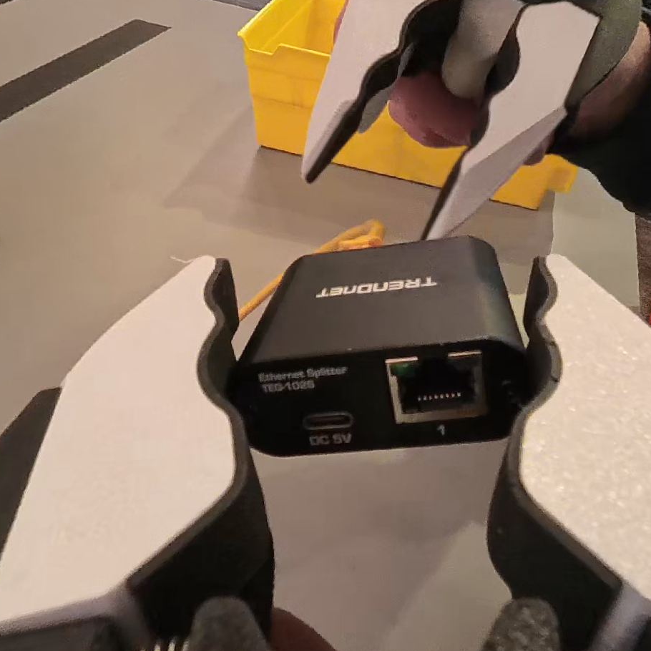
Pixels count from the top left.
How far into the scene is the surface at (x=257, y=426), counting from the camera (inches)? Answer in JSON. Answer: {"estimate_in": 4.2}
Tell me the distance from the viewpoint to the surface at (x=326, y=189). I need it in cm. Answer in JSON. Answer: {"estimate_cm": 50.3}
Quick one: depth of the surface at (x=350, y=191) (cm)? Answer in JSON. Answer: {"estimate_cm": 50.3}
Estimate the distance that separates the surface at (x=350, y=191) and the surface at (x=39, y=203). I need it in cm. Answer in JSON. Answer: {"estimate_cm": 24.5}
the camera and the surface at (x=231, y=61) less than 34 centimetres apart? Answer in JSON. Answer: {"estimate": false}
